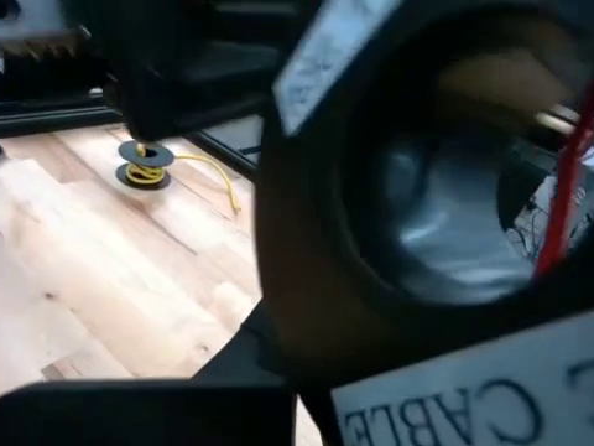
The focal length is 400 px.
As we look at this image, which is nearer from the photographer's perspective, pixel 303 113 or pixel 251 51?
pixel 303 113

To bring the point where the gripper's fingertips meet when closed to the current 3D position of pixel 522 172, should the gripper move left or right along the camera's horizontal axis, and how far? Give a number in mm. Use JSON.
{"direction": "right", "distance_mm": 1188}

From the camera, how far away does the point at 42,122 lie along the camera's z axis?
504 mm

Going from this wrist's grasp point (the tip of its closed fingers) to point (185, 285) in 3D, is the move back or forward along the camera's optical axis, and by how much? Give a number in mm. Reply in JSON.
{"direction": "forward", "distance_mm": 258}

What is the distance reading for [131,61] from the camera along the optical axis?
0.258 ft

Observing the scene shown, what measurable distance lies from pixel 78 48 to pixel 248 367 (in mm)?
78

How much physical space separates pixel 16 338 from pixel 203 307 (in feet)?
0.474

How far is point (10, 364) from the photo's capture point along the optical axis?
255 millimetres

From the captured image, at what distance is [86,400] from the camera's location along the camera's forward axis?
33 mm

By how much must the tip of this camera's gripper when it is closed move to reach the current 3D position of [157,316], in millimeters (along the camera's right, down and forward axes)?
(-118, 60, 219)

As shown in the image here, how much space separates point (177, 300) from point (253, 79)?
301mm

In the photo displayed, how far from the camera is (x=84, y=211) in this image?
0.407m

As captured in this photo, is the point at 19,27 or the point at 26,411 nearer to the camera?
the point at 26,411

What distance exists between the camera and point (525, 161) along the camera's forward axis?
7.188 ft

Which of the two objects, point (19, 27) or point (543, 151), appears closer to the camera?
point (19, 27)

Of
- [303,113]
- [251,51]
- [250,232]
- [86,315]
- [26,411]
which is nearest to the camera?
[26,411]

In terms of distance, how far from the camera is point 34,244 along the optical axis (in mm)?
347

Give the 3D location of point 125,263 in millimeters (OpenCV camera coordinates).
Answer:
(-162, 38, 366)

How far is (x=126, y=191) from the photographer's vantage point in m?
0.460

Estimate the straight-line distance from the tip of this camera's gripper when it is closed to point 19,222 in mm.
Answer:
370

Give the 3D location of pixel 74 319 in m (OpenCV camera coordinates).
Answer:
(-0.174, 0.075, 0.299)

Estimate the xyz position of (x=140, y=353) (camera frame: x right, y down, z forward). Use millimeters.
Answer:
(-119, 99, 295)

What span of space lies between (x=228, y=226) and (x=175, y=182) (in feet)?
0.339

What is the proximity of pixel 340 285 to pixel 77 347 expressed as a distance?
289mm

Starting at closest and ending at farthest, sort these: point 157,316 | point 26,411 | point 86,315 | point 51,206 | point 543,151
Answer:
point 26,411 → point 86,315 → point 157,316 → point 51,206 → point 543,151

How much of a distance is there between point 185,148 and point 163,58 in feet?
1.768

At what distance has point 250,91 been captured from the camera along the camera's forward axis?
85mm
